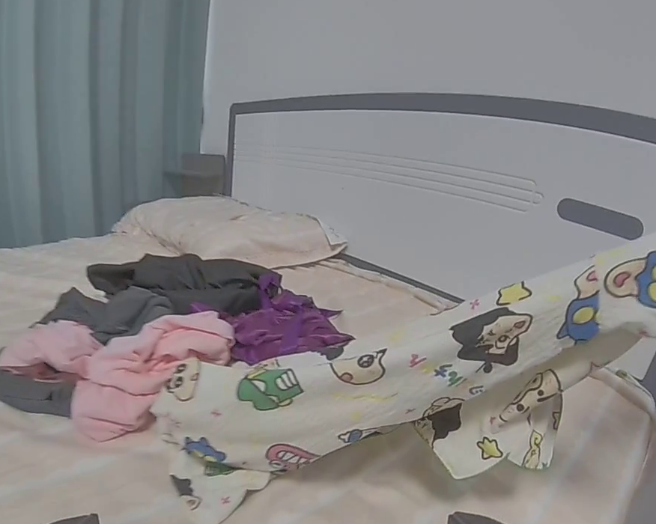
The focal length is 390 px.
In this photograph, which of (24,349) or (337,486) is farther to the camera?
(24,349)

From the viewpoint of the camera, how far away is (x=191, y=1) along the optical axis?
1501 mm

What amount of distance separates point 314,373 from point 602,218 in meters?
0.648

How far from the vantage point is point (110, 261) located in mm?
902

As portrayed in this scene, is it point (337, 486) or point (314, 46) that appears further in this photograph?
point (314, 46)

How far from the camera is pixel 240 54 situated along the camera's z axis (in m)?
1.422

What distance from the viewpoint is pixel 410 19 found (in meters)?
0.897

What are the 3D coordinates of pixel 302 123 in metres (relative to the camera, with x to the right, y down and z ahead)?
(-0.072, -0.427, 1.181)

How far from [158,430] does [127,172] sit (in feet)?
4.898

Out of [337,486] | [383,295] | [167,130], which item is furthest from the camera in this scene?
[167,130]

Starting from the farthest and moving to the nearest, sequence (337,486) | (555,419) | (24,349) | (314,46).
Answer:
(314,46)
(24,349)
(337,486)
(555,419)

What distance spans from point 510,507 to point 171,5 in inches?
76.53

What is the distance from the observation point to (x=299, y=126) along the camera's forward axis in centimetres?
119.2

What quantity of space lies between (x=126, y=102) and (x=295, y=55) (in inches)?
30.24

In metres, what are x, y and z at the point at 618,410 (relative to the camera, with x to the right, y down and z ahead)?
(0.494, 0.222, 0.543)

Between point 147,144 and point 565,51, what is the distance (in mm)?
1546

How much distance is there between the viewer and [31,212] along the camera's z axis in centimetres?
121.4

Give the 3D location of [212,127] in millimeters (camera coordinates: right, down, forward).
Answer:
(-488, -600, 1637)

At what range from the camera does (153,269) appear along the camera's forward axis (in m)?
0.561

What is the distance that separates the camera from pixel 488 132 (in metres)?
0.787

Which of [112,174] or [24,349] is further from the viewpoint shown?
[112,174]

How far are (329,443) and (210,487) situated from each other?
131 millimetres

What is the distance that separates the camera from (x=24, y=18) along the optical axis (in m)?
1.028
